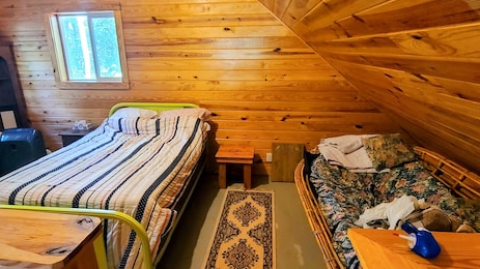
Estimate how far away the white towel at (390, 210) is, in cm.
166.8
